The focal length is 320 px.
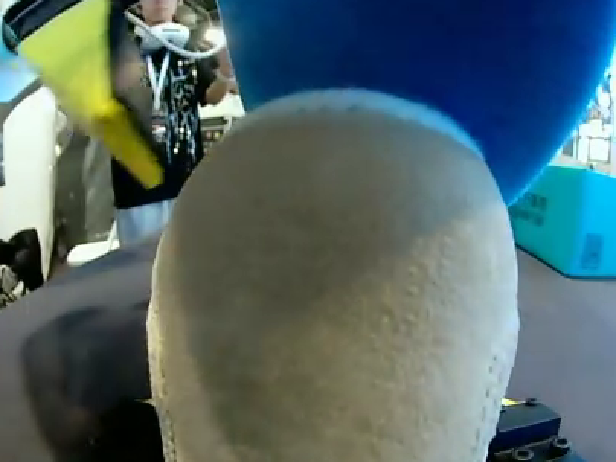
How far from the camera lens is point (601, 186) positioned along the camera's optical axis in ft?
0.893

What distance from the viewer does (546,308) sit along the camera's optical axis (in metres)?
0.234

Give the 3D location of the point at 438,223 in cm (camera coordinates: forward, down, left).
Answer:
(5.0, -0.2, -2.1)

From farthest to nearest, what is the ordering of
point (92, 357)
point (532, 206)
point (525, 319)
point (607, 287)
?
point (532, 206), point (607, 287), point (525, 319), point (92, 357)

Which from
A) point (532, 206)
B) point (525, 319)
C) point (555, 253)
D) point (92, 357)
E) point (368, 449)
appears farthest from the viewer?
point (532, 206)

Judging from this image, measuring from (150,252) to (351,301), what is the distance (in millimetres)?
428

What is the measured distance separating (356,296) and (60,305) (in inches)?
12.58

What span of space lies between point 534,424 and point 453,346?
0.151 ft

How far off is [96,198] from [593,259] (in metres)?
2.960

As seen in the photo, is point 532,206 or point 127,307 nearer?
point 127,307

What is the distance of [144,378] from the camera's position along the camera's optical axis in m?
0.156

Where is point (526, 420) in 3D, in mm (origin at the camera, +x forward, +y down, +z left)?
(59, 48, -57)

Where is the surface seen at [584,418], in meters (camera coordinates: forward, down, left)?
(0.101, 0.097, -0.149)

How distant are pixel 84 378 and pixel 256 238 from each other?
7.23 inches

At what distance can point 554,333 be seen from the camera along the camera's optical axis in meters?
0.192

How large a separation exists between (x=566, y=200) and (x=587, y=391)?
0.295 meters

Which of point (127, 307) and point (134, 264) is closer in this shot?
point (127, 307)

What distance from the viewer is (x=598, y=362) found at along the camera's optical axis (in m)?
0.143

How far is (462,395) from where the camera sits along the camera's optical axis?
0.045m

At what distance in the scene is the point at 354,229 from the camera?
0.050 m

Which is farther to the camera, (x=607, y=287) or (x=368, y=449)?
(x=607, y=287)

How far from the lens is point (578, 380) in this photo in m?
0.132

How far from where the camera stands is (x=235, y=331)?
5.1 cm
